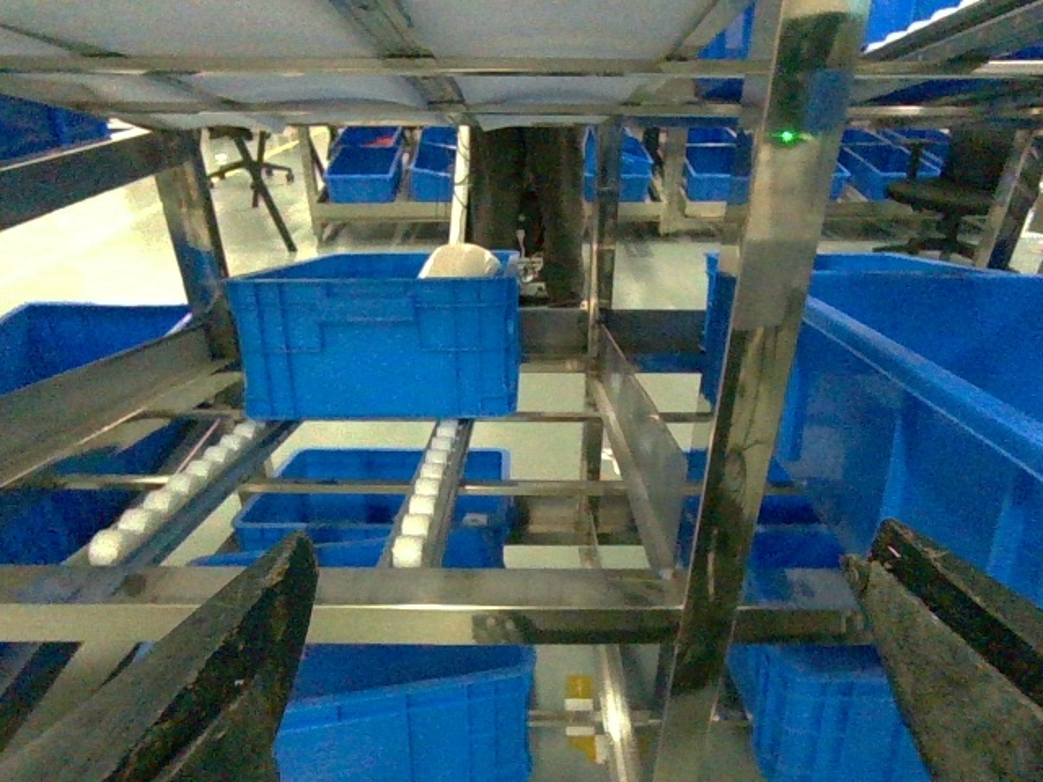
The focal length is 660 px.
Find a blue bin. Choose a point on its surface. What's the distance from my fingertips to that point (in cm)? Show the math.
Where the fingertips would meet: at (595, 554), depth ~ 10.0 cm
Blue bin: at (346, 338), depth ~ 72.7 cm
Forward = object depth - fingertip depth = 72.7 - 10.0 = 62.7 cm
Right of the fingertips ~ -21.9 cm
Down from the fingertips ~ -9.6 cm
Distance = sqrt(forward**2 + right**2 + down**2) = sqrt(62.7**2 + (-21.9)**2 + (-9.6)**2) = 67.1 cm
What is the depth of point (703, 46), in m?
0.485
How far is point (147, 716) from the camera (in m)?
0.064
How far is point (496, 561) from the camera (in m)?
1.088
